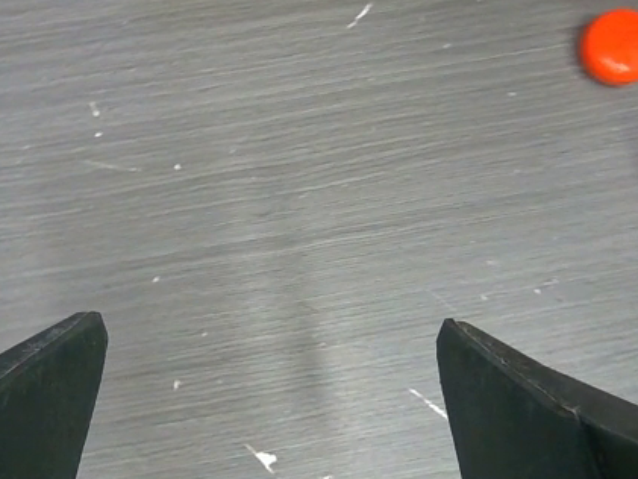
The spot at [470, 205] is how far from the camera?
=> Somewhere near 0.386 m.
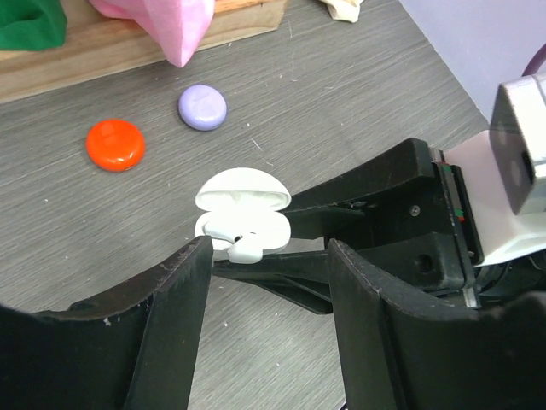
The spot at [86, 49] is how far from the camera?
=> Somewhere near 0.291 m.
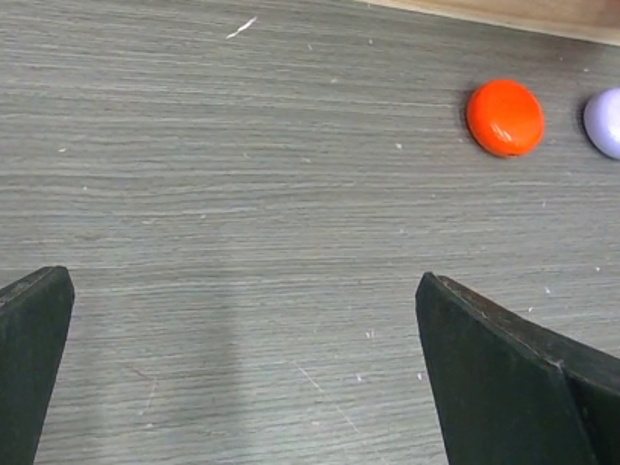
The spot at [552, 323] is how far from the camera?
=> Somewhere near 0.356 m.
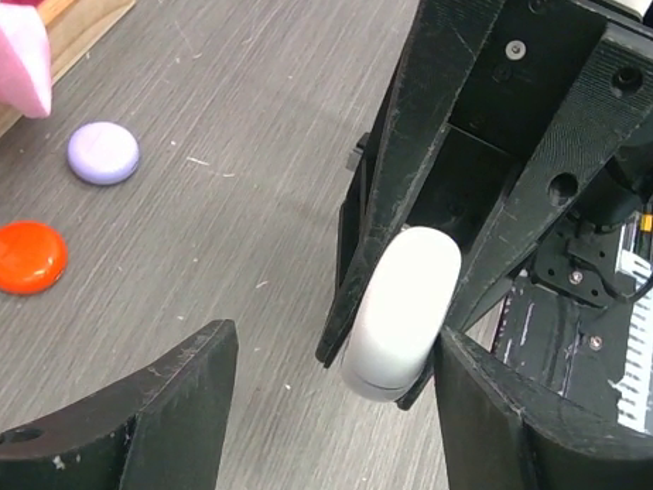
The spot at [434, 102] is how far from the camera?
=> Somewhere near 0.161 m.
